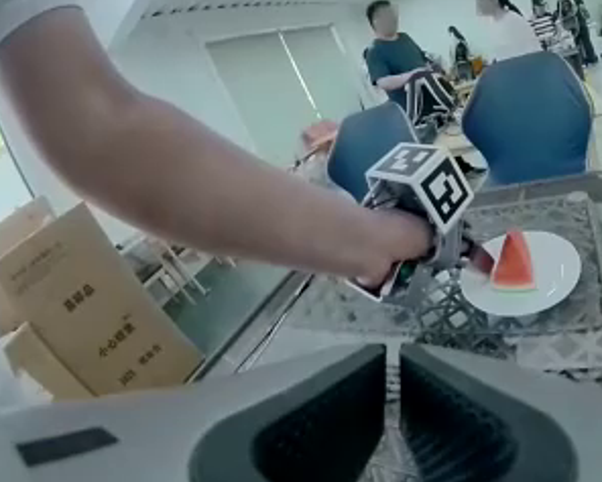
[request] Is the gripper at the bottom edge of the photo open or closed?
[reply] The gripper looks nearly closed, with only a narrow gap between its fingers.
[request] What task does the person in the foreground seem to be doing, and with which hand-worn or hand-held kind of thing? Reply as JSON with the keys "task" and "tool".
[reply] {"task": "handling a piece of food on a table", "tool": "device with a black-and-white marker cube"}
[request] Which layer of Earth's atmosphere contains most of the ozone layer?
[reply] The stratosphere
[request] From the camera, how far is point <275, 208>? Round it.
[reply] 9 inches
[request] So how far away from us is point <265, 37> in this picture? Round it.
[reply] 175 inches
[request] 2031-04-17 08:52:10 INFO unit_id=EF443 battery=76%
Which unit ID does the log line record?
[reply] The log line records the unit ID EF443.
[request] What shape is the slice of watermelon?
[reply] The watermelon slice is a triangular wedge.
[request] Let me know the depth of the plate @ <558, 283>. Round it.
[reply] 11 inches
